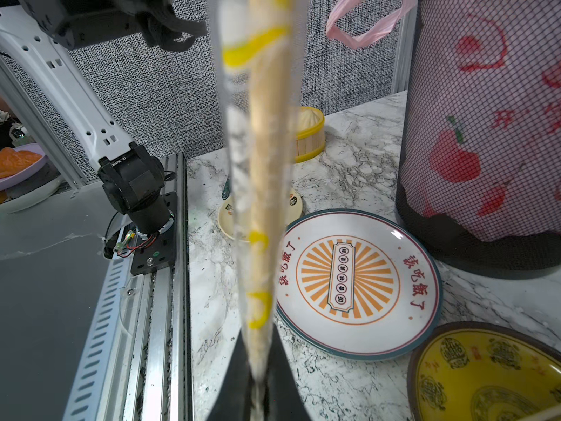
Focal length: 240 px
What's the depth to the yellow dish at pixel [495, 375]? 231mm
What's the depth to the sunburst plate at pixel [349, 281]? 310mm
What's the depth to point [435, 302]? 263mm
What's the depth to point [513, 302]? 278mm
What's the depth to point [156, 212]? 400mm
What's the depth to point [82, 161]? 599mm
